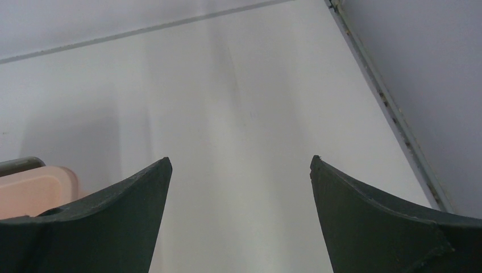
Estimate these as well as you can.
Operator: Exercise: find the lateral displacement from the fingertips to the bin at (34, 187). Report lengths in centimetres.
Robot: Left 21.1 cm
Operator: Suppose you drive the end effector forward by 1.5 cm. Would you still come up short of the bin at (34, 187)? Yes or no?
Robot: Yes
